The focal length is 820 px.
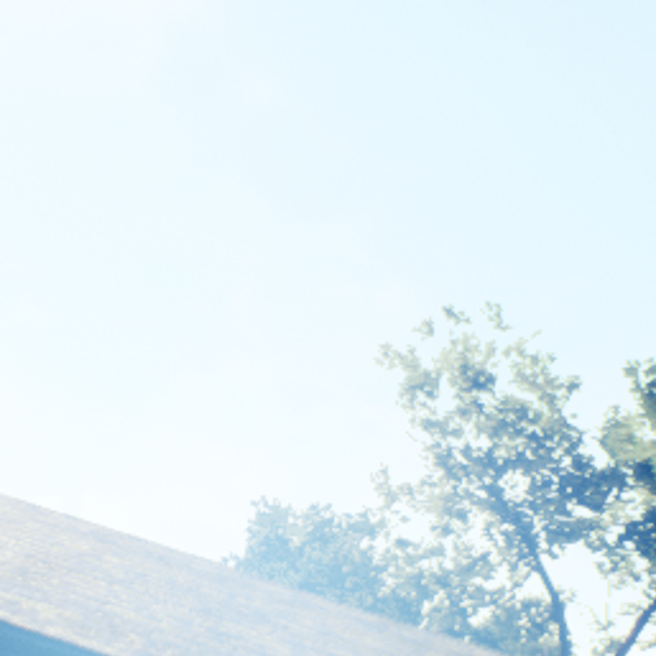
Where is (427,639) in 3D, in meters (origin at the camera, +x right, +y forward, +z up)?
(1.54, 12.17, -4.84)

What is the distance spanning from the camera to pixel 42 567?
341 inches

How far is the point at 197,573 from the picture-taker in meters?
11.6

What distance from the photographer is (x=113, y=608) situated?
7864 mm

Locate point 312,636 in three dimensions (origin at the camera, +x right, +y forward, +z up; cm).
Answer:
(-17, 966, -387)

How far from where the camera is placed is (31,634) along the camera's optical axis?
6.36 meters

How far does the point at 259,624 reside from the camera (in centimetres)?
939

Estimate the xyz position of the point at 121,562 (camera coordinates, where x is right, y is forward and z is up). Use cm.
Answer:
(-280, 1045, -322)

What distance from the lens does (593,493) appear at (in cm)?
2655

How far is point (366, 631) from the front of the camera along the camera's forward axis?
36.6ft

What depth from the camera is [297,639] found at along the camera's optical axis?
30.3 ft

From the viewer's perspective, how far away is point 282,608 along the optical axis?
10.9 metres
